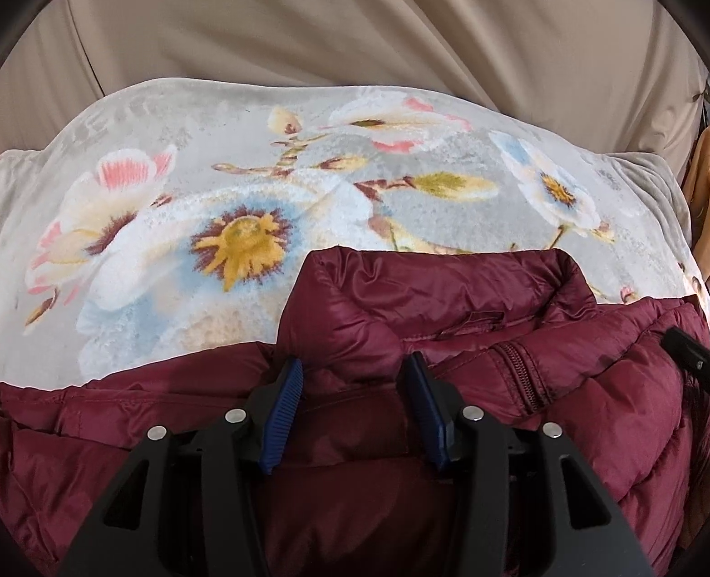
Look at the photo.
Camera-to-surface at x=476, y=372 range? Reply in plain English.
Along the camera's viewing axis, the surface at x=476, y=372 is 11.3 cm out.

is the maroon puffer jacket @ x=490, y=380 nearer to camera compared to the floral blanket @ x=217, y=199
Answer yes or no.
Yes.

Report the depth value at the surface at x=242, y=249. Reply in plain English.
The camera is separated from the surface at x=242, y=249 by 17.0 cm.

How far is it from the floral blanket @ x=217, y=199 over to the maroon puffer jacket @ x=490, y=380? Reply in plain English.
The distance separating the floral blanket @ x=217, y=199 and the maroon puffer jacket @ x=490, y=380 is roughly 21.2 cm.

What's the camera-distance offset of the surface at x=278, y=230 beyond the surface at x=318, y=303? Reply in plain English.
The depth of the surface at x=278, y=230 exceeds that of the surface at x=318, y=303 by 7.0 cm.

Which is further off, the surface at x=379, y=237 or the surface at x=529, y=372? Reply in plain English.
Checking the surface at x=379, y=237 against the surface at x=529, y=372, the farther from the camera turns out to be the surface at x=379, y=237.

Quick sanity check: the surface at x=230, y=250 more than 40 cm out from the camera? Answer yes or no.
No.

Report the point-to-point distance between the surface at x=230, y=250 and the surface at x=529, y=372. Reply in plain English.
The estimated distance from the surface at x=529, y=372 to the surface at x=230, y=250 is 18.3 cm.

